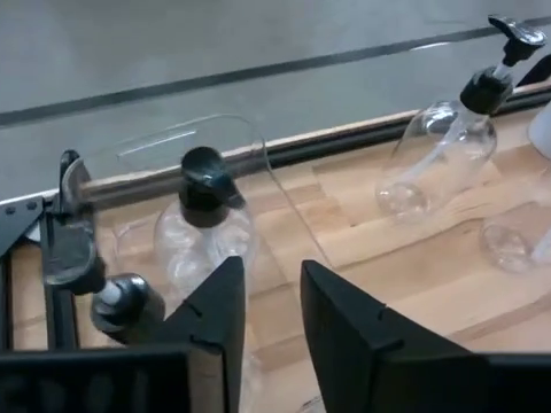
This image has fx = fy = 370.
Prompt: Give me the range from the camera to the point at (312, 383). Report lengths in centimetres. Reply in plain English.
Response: The distance from the camera to the point at (312, 383) is 32.2 cm.

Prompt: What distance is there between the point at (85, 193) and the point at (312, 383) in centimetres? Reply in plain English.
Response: The distance of the point at (85, 193) from the point at (312, 383) is about 29.0 cm.

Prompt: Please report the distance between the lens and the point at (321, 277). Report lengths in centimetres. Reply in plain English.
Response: The camera sees the point at (321, 277) at a depth of 9.3 cm.

